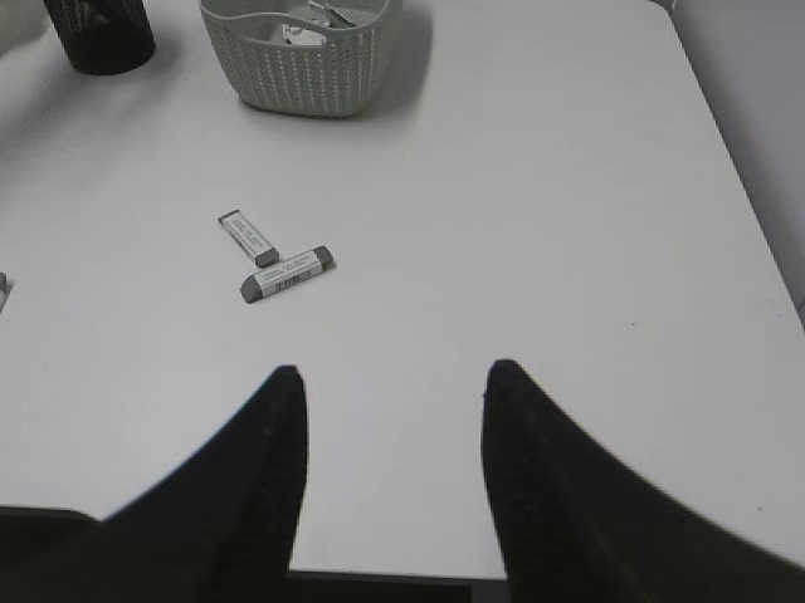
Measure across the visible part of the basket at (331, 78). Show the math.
True span ~ 13.8 cm
Edge pixels: (218, 58), (390, 58)
Apparent span = 390 - 218 = 172 px
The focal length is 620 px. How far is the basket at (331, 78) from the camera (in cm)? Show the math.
Distance from the camera = focal length * true span / apparent span = 620 * 13.8 / 172 = 49.7 cm
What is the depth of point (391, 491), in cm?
33.5
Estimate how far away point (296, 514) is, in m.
0.109
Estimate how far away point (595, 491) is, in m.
0.076
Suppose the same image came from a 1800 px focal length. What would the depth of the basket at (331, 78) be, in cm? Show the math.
Distance from the camera = focal length * true span / apparent span = 1800 * 13.8 / 172 = 144.4 cm
